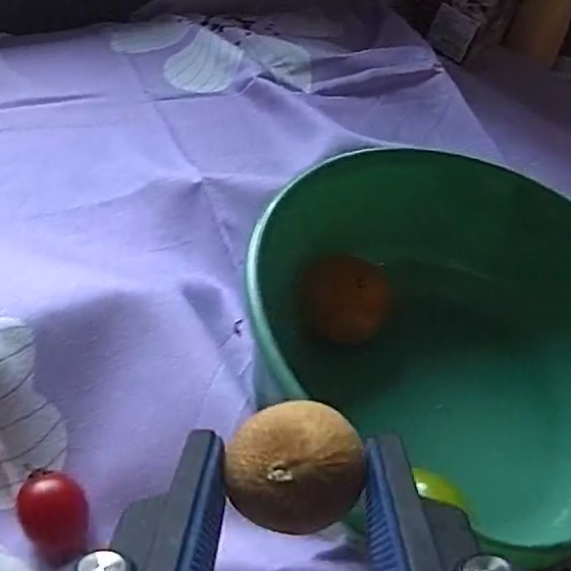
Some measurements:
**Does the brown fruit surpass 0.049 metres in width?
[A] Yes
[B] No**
[B]

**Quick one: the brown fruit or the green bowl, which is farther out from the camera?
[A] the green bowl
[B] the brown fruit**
[A]

